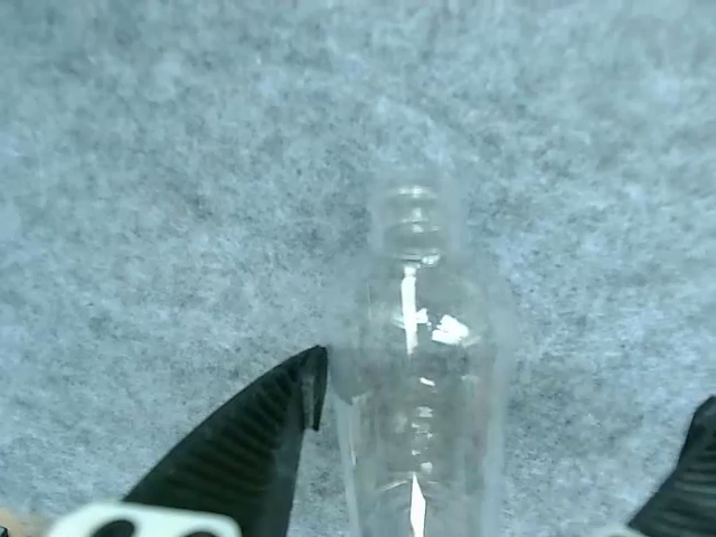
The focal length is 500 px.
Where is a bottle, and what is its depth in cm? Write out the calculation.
Location: (421, 360)
Endpoints: (333, 350), (509, 363)
Size in pixels = √((509 - 333)² + (363 - 350)²) = 176 px
Real size ≈ 4.7 cm
Distance = focal length × real size / size in pixels = 500 × 4.7 / 176 = 13.4 cm
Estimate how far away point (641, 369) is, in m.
0.134
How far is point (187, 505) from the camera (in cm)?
7.9
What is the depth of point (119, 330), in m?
0.151
